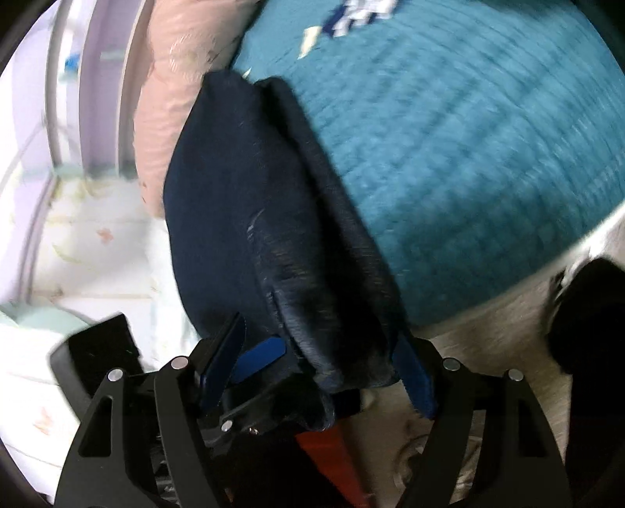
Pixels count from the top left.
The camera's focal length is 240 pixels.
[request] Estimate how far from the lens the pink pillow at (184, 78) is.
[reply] 35 cm.
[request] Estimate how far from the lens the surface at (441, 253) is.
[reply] 8 cm.
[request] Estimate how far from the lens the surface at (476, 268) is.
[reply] 7 cm.
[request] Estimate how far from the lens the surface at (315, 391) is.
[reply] 11 cm.
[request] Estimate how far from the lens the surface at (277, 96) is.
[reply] 16 cm.
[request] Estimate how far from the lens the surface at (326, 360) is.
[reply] 9 cm.
